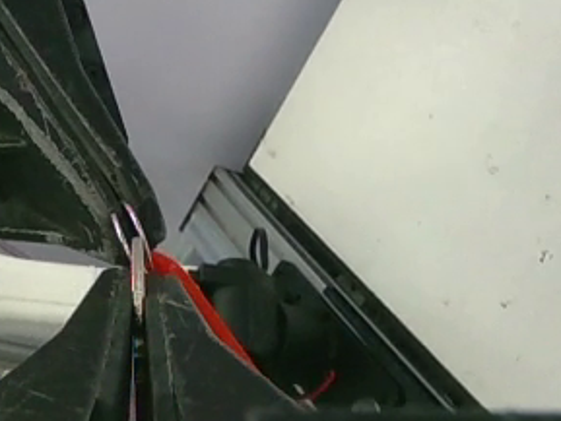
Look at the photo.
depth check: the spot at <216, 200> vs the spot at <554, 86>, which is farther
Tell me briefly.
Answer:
The spot at <216, 200> is farther.
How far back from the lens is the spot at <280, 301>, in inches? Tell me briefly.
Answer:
Roughly 25.7 in.
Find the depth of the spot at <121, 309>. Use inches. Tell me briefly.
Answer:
I'd estimate 4.7 in.
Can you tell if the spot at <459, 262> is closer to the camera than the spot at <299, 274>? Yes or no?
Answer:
Yes
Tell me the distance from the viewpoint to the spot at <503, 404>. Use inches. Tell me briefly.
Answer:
Depth: 21.7 in.
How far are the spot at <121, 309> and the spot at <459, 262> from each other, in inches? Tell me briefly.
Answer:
That's roughly 20.4 in.
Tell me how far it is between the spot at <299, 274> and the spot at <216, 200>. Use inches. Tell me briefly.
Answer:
Around 7.7 in.
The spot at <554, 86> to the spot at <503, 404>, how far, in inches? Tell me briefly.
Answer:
I get 9.1 in.
